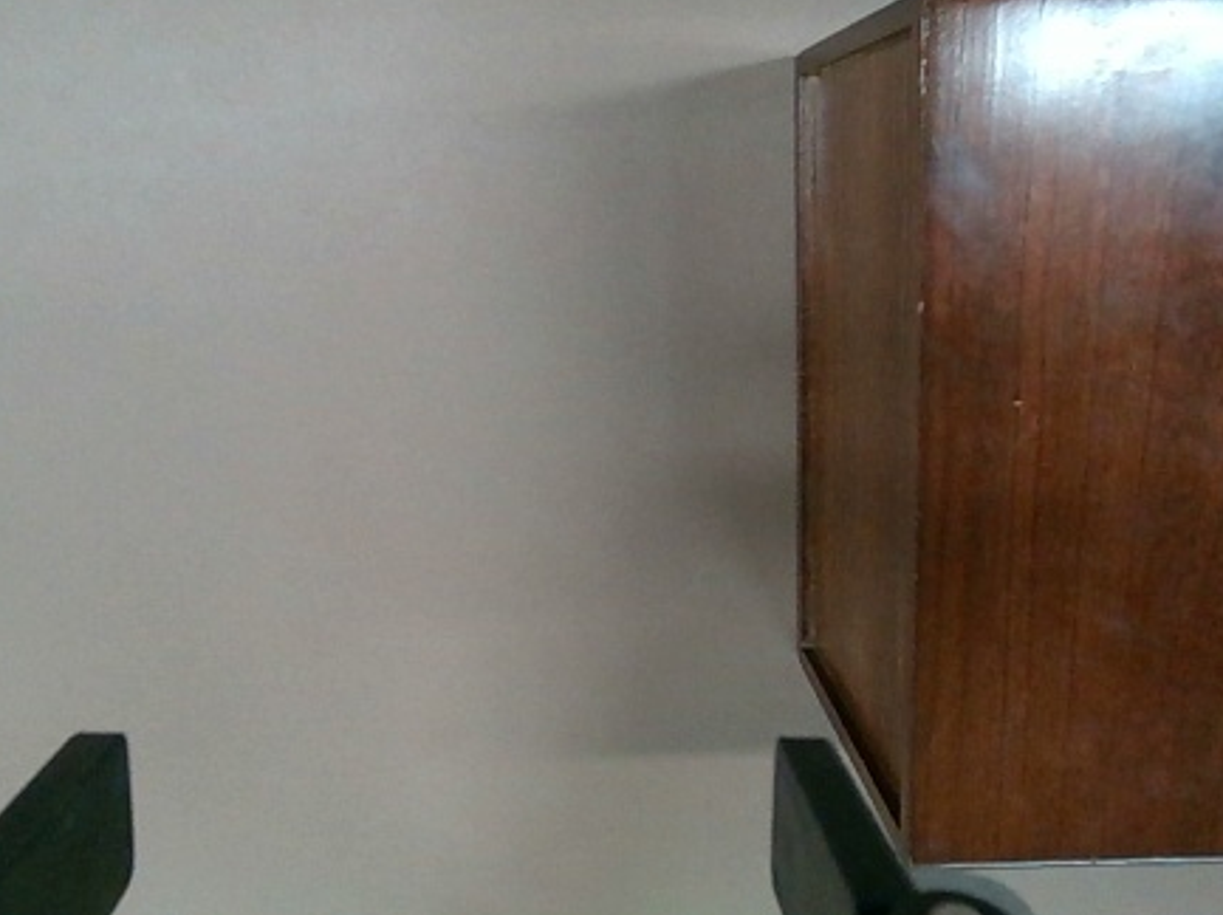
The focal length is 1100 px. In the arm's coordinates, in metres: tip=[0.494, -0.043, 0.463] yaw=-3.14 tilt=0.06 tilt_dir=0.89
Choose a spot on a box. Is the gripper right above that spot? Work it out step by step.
Box: pixel (1102, 413)
Spot straight below the gripper: (535, 378)
Offset right in the image ≈ 0.218 m
Offset up in the image ≈ 0.014 m, ignoring height (the point only appears below the landing spot because of the viewpoint)
Image right, in the arm's axes = (cos(yaw), sin(yaw)) = (cos(-3.14), sin(-3.14)) = (-1.000, -0.002)
Image up, in the arm's axes = (-sin(yaw), cos(yaw)) = (0.002, -1.000)
Move = offset right · image right + offset up · image up = 0.218 · (-1.000, -0.002) + 0.014 · (0.002, -1.000) = (-0.218, -0.014) m
Goal = tip + move = (0.494, -0.043) + (-0.218, -0.014) = (0.276, -0.057) m
Distance to move = √((-0.218)² + (-0.014)²) = 0.218 m
Lined up (within 0.02 m)? 0.218 ≥ 0.02, so no
